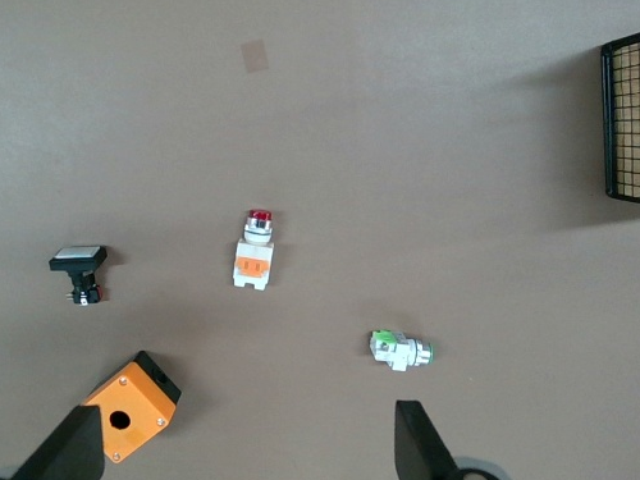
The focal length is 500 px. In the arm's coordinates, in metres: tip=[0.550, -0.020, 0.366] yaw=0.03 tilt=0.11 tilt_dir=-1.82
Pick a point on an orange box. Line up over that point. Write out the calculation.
Orange box: pixel (133, 406)
Spot straight below the gripper: (283, 219)
Error right in the image ~ -0.154 m
Error up in the image ~ -0.180 m
Image right, in the arm's axes = (cos(yaw), sin(yaw)) = (cos(0.03), sin(0.03)) = (1.000, 0.030)
Image up, in the arm's axes = (-sin(yaw), cos(yaw)) = (-0.030, 1.000)
Move = error right * image right + error up * image up = -0.154 * (1.000, 0.030) + (-0.180) * (-0.030, 1.000) = (-0.149, -0.185) m
Goal = tip + move = (0.550, -0.020) + (-0.149, -0.185) = (0.401, -0.205) m
Length of the move = sqrt((-0.149)**2 + (-0.185)**2) = 0.238 m
Already lined up (within 0.02 m)? 0.238 >= 0.02, so no
